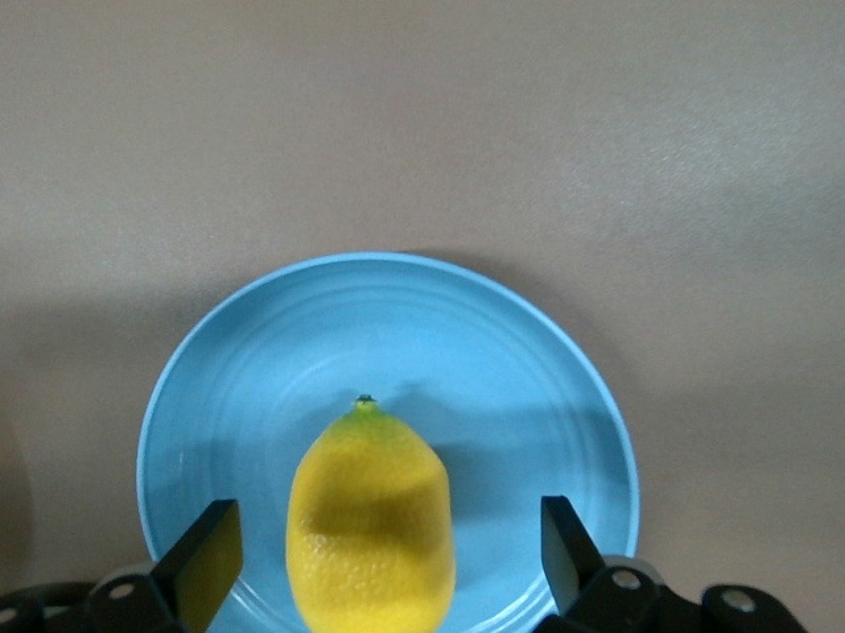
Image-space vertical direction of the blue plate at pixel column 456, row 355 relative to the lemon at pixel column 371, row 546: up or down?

Up.

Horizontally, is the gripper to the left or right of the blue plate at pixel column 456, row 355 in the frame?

Left.

